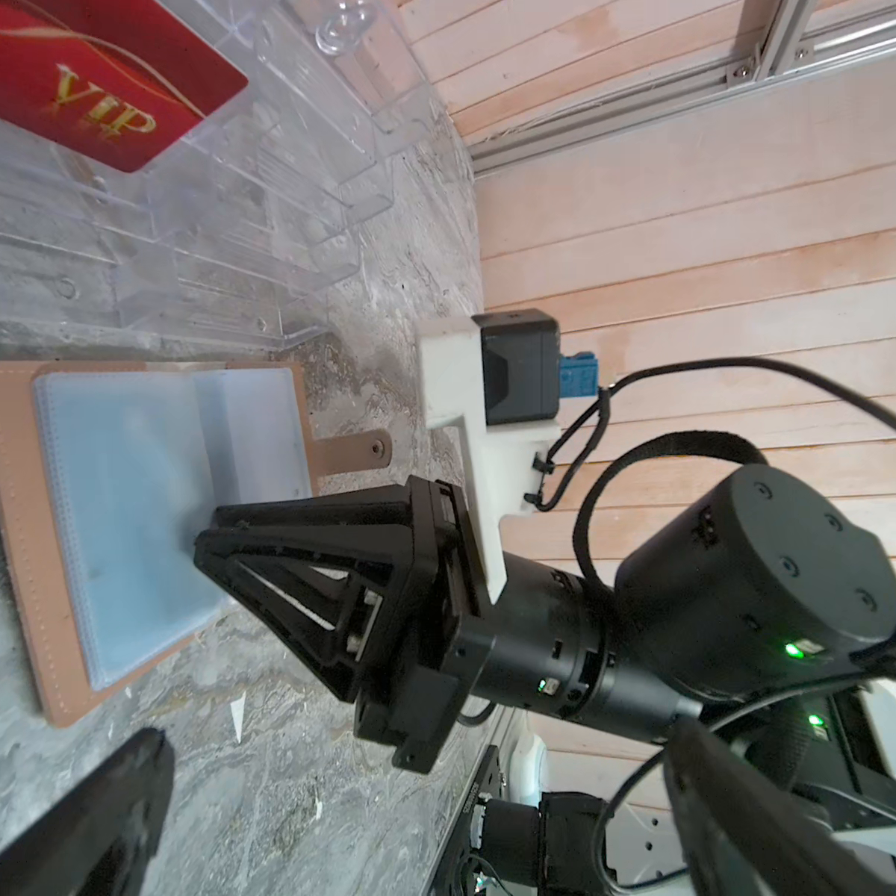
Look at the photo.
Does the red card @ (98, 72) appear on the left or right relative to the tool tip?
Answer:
Left!
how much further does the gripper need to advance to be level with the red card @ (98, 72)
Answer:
The red card @ (98, 72) is 0.089 meters ahead.
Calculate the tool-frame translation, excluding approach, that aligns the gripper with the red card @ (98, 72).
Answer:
It's 0.079 meters to the left and 0.112 meters up in the gripper's frame.
